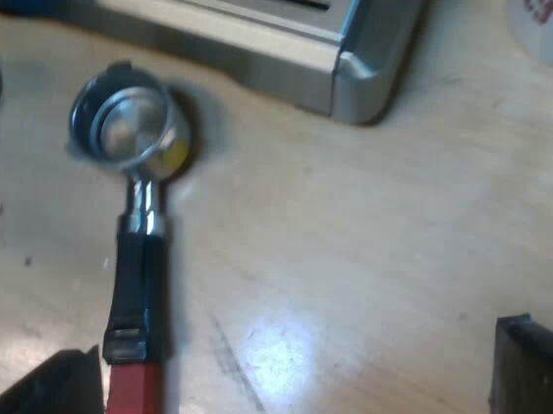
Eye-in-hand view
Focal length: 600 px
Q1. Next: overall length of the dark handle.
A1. Roughly 69mm.

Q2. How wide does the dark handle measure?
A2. Roughly 30mm.

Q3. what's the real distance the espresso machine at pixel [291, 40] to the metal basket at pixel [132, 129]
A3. Roughly 108mm.

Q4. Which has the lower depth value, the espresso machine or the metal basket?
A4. The espresso machine.

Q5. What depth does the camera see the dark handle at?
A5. Roughly 320mm.

